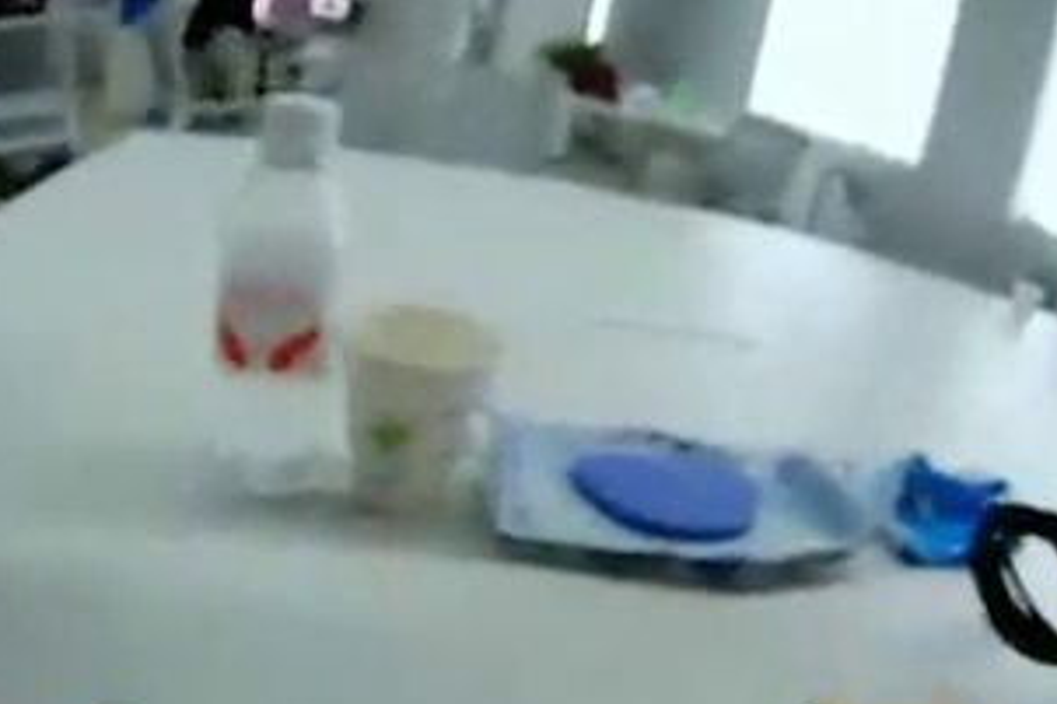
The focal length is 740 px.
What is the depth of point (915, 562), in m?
0.379
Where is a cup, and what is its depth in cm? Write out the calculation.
Position in the image: (421, 362)
Opposite edges: (421, 306), (421, 509)
Size in pixels = 509 - 306 = 203 px
True size ≈ 9.6 cm
Distance = focal length · true size / size in pixels = 740 · 9.6 / 203 = 35.0 cm
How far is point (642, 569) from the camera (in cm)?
34.0
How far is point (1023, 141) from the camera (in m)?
2.146
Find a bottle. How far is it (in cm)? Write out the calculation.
Position in the image: (281, 222)
Opposite edges: (219, 293), (334, 295)
Size in pixels = √((334 - 219)² + (295 - 293)²) = 115 px
True size ≈ 4.8 cm
Distance = focal length · true size / size in pixels = 740 · 4.8 / 115 = 30.9 cm
